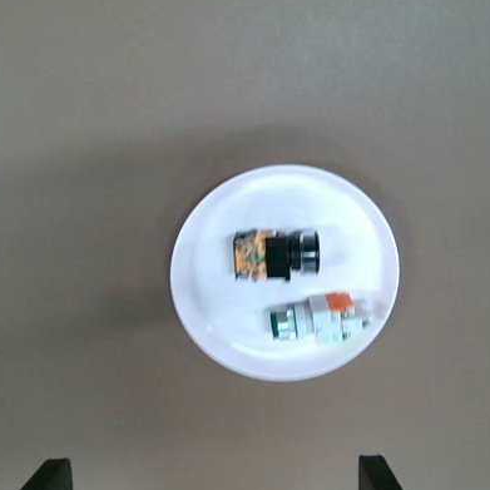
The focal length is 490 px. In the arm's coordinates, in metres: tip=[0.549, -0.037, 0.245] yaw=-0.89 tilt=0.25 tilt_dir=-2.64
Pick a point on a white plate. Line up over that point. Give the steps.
White plate: at (223, 311)
Going straight down, the gripper lands at: (242, 261)
Gap right in the picture ≈ -0.017 m
Gap up in the picture ≈ -0.053 m
Picture right, in the arm's axes = (cos(yaw), sin(yaw)) = (cos(-0.89), sin(-0.89)) = (0.629, -0.777)
Picture up, in the arm's axes = (-sin(yaw), cos(yaw)) = (0.777, 0.629)
Move = gap right × picture right + gap up × picture up = -0.017 × (0.629, -0.777) + (-0.053) × (0.777, 0.629) = (-0.052, -0.020) m
Target = tip + move = (0.549, -0.037) + (-0.052, -0.020) = (0.497, -0.057) m
Length of the move = √((-0.052)² + (-0.020)²) = 0.056 m
Lined up before moving (within 0.02 m)? 0.056 ≥ 0.02, so no
